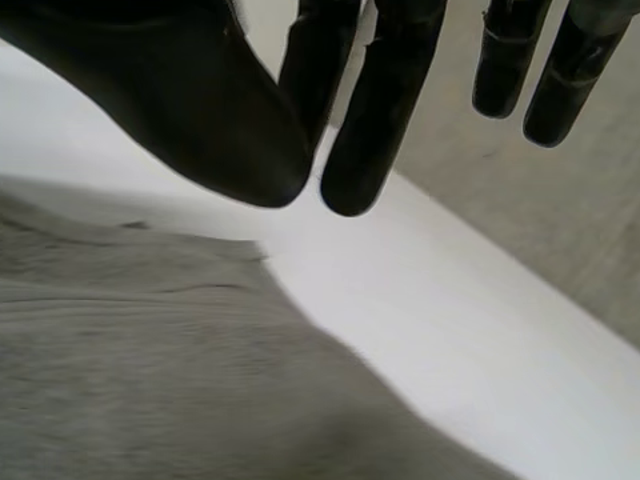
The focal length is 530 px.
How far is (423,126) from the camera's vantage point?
2.807ft

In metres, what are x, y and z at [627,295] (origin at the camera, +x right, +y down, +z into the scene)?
(0.375, 0.067, 0.622)

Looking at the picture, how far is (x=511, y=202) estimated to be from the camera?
738 mm

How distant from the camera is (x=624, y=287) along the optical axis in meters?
0.625

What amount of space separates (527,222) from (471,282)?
174 mm

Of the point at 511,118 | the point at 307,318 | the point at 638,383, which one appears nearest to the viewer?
the point at 307,318

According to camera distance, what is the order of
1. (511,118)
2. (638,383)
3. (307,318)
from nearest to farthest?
1. (307,318)
2. (638,383)
3. (511,118)

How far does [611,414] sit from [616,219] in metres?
0.270

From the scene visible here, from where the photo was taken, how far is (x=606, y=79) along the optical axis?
25.47 inches

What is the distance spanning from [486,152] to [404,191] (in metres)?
0.133

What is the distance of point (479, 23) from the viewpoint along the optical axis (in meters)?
0.781

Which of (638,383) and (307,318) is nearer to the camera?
(307,318)

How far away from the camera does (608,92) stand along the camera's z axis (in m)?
0.644

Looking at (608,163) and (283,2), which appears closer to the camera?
(608,163)

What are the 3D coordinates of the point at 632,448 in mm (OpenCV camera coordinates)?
(266, 177, 428)

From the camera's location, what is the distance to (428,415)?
14.53 inches

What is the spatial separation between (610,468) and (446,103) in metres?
0.582

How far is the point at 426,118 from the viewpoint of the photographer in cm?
85.1

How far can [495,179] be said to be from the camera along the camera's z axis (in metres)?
0.757

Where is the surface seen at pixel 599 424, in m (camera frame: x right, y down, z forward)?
(0.243, 0.161, 0.442)

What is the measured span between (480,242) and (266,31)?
0.485 meters

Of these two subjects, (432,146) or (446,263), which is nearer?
(446,263)

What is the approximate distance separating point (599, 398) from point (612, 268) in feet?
0.714
